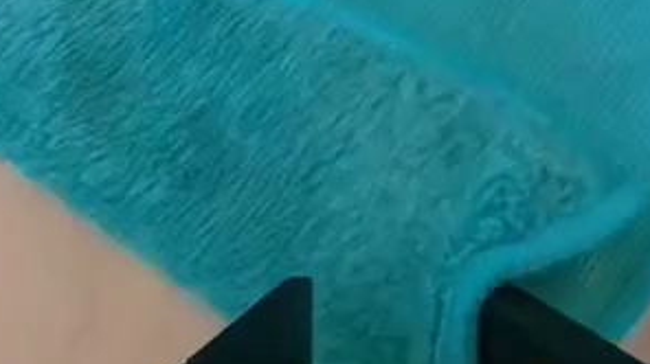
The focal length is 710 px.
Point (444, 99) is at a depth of 4.9 inches.
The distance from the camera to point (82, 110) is 5.3 inches.
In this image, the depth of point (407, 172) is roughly 4.8 inches.
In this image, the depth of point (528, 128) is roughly 4.8 inches.
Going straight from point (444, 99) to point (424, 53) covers 0.4 inches.
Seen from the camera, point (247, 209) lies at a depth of 5.0 inches.
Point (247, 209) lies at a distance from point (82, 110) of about 1.5 inches.
